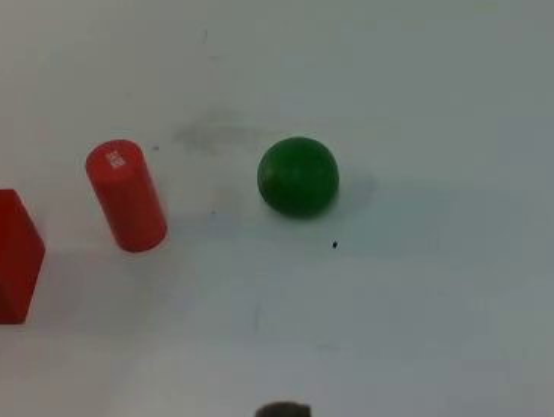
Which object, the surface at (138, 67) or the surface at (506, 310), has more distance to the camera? surface at (138, 67)
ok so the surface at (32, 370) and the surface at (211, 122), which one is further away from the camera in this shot surface at (211, 122)
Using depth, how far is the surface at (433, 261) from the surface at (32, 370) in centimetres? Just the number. 21.0
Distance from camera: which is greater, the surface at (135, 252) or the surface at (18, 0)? surface at (18, 0)
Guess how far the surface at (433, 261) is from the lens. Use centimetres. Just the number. 48.6
